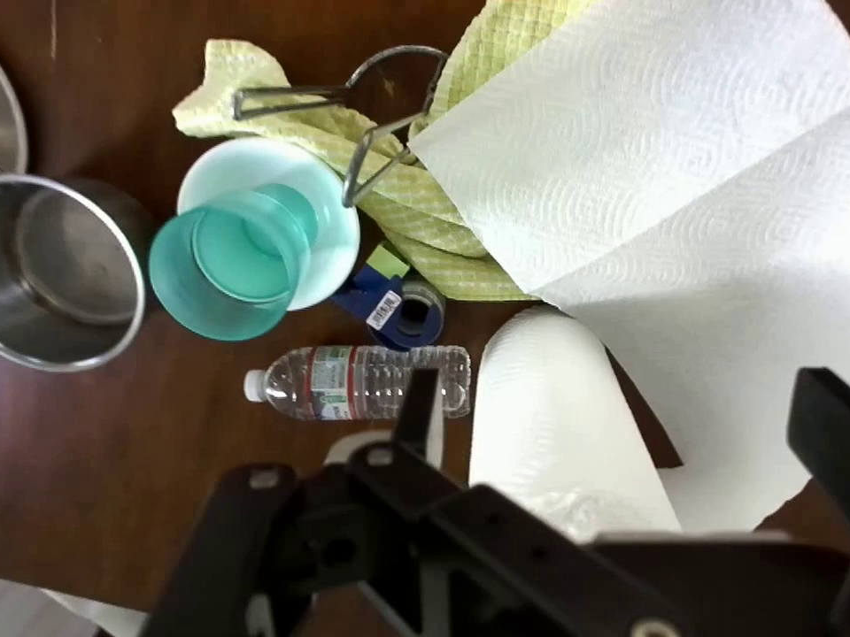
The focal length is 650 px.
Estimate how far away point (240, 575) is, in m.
0.086
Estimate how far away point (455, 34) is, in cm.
50.7
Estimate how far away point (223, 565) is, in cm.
8.8
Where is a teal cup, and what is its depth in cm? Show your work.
Pixel: (228, 257)
Edges: (161, 302), (317, 228)
Size in the image = sqrt((317 - 161)^2 + (302 - 228)^2) = 173 px
True size ≈ 11.7 cm
Distance = focal length * true size / size in the image = 650 * 11.7 / 173 = 44.0 cm
